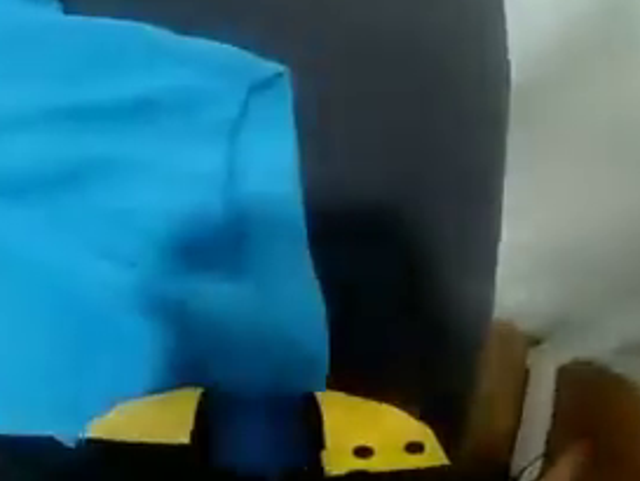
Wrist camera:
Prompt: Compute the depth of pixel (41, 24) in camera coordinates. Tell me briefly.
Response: Maybe 5.2 inches.

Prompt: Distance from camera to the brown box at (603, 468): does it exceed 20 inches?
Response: Yep

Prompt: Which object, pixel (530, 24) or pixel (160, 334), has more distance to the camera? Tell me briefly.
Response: Pixel (530, 24), by depth.

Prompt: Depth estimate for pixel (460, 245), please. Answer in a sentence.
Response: I'd say 7.1 inches.

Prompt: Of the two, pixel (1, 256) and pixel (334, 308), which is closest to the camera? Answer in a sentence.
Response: That's pixel (1, 256).

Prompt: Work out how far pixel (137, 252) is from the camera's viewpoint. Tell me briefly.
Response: Around 5.0 inches.

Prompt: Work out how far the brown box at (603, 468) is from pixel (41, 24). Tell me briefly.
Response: ~58.8 inches

